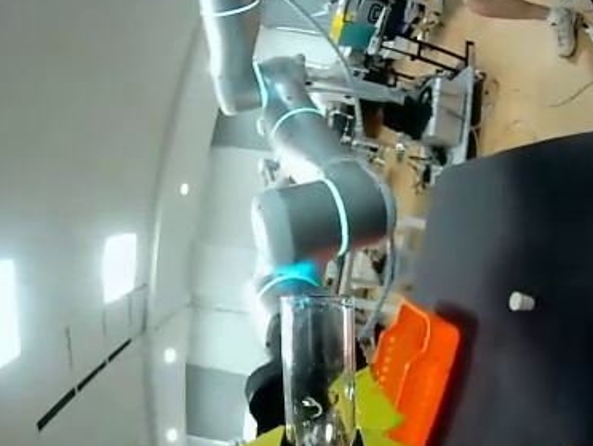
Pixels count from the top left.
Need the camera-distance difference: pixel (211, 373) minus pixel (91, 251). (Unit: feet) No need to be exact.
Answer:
9 feet
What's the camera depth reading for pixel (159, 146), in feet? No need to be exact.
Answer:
12 feet
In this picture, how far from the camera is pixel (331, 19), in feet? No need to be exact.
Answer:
16 feet
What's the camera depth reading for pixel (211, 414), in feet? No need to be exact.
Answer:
17 feet
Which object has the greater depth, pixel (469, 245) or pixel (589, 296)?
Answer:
pixel (469, 245)
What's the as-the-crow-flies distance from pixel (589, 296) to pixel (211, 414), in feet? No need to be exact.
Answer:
21 feet
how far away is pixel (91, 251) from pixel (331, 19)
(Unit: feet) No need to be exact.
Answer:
16 feet
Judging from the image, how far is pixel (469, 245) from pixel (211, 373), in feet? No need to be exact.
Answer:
19 feet
